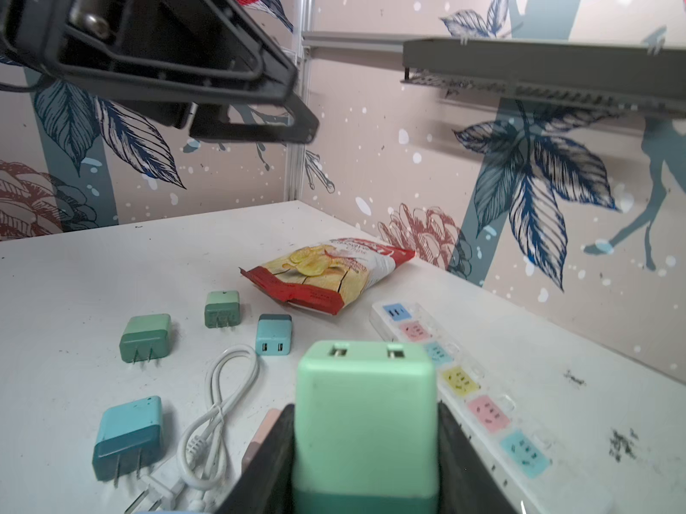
Give me the depth of the surface at (x=59, y=372).
31.1 centimeters, roughly.
Give me the depth of the surface at (x=283, y=346).
35.9 centimeters, roughly.
Give me the depth of the surface at (x=81, y=85).
11.2 centimeters, roughly.
Give me the depth of the surface at (x=296, y=175).
94.3 centimeters, roughly.
Give me the depth of the surface at (x=112, y=454).
23.1 centimeters, roughly.
Give me the depth of the surface at (x=597, y=440).
31.2 centimeters, roughly.
camera to the surface at (x=461, y=252) distance pls
65.5 centimeters.
